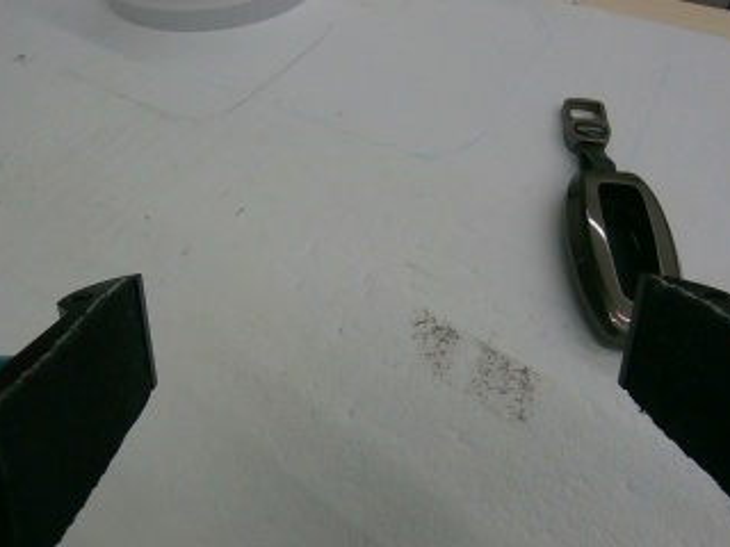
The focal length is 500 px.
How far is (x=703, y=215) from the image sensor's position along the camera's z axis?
232mm

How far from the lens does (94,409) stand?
0.235 ft

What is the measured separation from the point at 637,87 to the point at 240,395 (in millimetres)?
276

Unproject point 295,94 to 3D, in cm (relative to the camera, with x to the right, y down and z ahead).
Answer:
(-4.1, -10.4, 28.5)

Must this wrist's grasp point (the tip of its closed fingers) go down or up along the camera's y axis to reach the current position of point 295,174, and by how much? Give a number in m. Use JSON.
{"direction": "up", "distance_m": 0.058}

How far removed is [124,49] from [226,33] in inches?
2.67

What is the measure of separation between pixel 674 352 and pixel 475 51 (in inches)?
10.88

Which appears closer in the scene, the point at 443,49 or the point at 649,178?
the point at 649,178

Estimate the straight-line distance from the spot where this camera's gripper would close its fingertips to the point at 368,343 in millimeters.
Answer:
77

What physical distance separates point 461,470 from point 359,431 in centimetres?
3.5

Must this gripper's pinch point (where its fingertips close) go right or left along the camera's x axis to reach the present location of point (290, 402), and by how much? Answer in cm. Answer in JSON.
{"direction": "left", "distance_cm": 2.7}

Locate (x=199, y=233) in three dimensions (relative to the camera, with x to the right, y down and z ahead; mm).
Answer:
(-75, -18, 219)

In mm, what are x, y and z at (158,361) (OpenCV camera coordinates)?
(-78, 33, 180)

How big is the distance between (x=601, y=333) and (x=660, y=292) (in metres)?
0.11

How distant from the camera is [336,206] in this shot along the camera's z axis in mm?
231

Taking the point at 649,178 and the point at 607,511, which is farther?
the point at 649,178

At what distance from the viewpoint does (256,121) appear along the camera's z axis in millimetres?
269

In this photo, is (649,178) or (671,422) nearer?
(671,422)

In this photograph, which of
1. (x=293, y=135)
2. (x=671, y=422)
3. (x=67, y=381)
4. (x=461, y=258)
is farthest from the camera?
(x=293, y=135)

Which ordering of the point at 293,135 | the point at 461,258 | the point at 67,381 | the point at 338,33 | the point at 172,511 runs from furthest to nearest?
the point at 338,33 → the point at 293,135 → the point at 461,258 → the point at 172,511 → the point at 67,381

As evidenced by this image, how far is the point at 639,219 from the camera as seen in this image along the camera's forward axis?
208 mm

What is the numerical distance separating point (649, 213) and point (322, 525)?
6.76 inches

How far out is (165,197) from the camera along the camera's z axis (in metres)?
0.23

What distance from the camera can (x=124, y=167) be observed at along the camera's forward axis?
0.803 ft

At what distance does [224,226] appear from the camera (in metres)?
0.22

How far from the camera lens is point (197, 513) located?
0.492 ft

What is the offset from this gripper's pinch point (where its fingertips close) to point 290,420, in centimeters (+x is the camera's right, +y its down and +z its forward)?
(-2.7, 4.2, 5.6)
